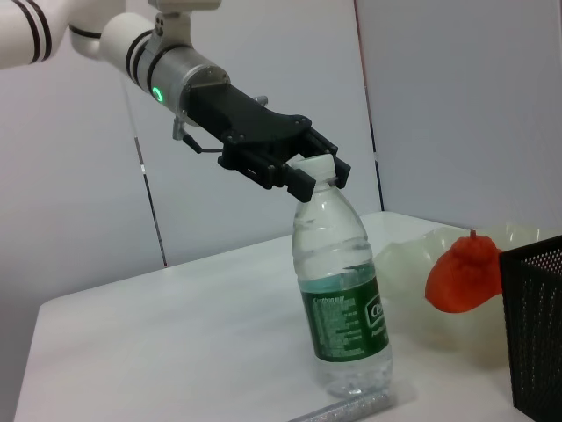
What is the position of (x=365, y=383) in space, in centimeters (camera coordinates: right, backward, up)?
(5.9, -40.0, -12.8)

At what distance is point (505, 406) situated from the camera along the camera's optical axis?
14.50 inches

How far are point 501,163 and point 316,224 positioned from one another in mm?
406

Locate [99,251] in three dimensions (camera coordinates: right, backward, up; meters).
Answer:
(-0.298, -0.852, -0.063)

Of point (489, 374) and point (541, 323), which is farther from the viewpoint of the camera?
point (489, 374)

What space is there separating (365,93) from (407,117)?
120mm

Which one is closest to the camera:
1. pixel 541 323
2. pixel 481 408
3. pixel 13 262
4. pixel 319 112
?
pixel 541 323

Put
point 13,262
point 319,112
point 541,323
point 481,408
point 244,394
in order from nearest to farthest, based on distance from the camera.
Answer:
point 541,323 → point 481,408 → point 244,394 → point 13,262 → point 319,112

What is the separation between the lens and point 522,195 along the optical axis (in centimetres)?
67.7

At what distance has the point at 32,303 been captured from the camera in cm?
81.9

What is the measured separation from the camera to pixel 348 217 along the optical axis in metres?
0.395

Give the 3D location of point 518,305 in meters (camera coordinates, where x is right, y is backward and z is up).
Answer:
(0.142, -0.329, -0.057)

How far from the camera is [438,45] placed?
0.752m

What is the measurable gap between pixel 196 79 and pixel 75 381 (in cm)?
31.2

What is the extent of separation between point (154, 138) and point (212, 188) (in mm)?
124

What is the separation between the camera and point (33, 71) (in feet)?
2.576

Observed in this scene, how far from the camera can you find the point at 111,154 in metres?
0.839

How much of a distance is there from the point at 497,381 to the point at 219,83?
31.7cm

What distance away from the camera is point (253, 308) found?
62.6 centimetres

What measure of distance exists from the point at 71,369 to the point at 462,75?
0.598 meters

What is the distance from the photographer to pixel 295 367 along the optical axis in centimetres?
47.1

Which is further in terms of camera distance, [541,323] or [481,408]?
[481,408]

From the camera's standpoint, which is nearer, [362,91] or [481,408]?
[481,408]
